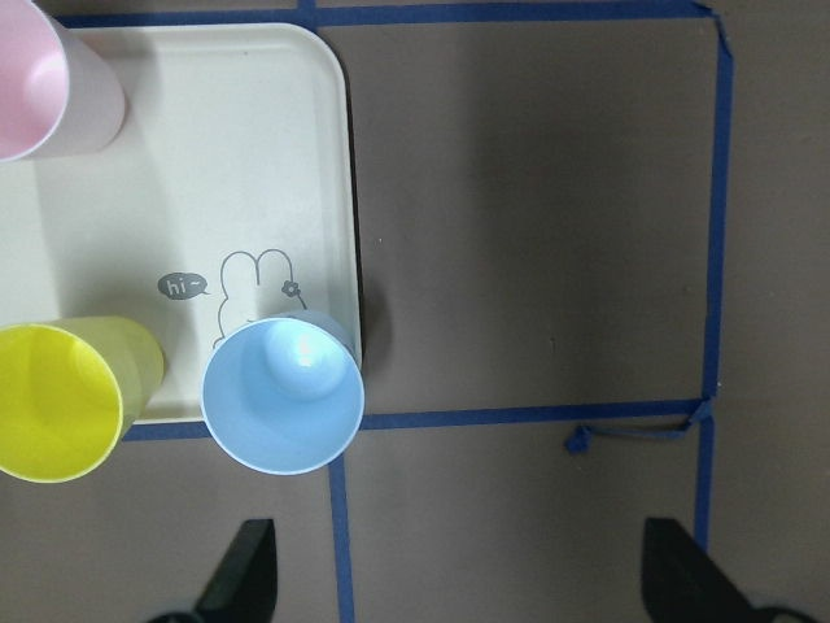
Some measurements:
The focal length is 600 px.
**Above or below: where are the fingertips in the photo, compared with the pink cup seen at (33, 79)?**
below

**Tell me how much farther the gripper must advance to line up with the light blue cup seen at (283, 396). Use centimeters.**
19.7

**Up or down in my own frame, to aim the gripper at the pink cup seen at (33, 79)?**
up

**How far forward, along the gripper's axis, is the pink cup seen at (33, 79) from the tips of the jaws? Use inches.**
7.1

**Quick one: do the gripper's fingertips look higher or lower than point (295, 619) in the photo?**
higher

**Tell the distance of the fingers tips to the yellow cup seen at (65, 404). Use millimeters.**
270

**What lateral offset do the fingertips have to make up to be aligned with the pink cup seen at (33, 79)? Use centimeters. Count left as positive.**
22.2

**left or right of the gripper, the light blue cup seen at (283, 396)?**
left

